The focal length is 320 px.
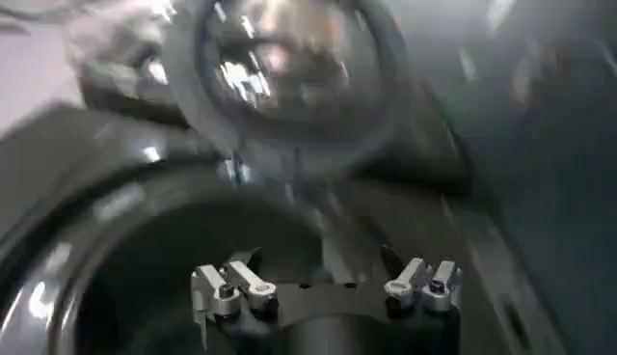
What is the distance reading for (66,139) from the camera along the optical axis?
55.3 cm

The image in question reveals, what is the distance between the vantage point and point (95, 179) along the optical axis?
0.515 m

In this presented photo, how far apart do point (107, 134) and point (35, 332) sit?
0.359 meters

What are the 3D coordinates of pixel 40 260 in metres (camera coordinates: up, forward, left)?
(-0.101, 0.403, 0.343)

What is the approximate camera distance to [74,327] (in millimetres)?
372

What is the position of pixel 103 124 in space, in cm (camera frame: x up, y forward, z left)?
(10.9, 60.8, 39.6)

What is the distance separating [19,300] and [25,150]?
26.4 centimetres

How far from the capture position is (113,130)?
0.601m

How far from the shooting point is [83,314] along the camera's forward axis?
1.267 feet

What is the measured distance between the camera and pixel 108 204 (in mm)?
486

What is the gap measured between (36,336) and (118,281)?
0.096 meters

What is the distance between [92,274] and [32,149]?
10.41 inches

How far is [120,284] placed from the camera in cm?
42.8

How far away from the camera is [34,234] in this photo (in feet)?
1.390

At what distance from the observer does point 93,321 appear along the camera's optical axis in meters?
0.391

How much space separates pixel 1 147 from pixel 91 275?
11.07 inches

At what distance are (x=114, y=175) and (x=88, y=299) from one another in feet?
0.685

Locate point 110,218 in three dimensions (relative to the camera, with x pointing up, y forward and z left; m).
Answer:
(-0.055, 0.469, 0.295)
